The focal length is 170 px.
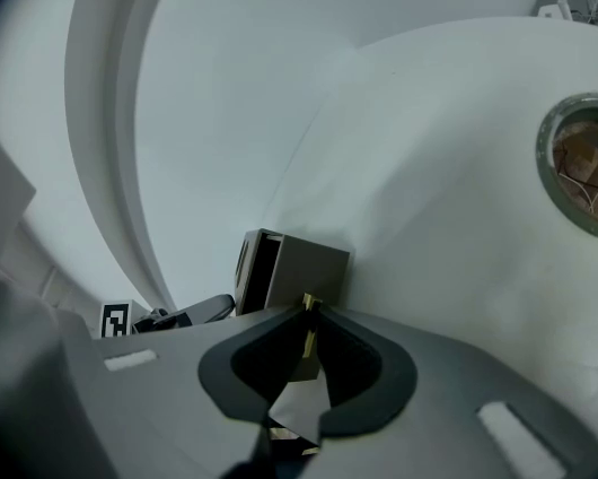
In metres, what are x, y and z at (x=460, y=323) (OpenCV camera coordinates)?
(0.084, 0.047, 0.063)

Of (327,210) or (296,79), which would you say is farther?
(296,79)

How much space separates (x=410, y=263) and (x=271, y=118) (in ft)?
1.57

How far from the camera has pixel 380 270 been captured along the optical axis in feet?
0.41

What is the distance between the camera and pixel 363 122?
18.7 cm

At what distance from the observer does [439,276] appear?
0.08 m

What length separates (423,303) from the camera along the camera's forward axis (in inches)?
3.44

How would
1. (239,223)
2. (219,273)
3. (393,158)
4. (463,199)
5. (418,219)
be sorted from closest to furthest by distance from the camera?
1. (463,199)
2. (418,219)
3. (393,158)
4. (239,223)
5. (219,273)

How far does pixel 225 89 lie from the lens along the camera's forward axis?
0.33 metres

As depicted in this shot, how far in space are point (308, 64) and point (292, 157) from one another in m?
0.26

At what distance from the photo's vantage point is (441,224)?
86mm

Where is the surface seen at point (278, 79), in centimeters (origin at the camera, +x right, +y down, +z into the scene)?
(-6.2, -39.1, 31.9)

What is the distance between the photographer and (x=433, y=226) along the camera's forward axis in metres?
0.09

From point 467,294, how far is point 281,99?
19.94 inches

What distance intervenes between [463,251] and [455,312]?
34mm

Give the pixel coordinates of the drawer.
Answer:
(293, 272)

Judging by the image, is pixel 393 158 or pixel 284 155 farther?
pixel 284 155

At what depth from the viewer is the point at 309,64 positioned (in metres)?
0.29
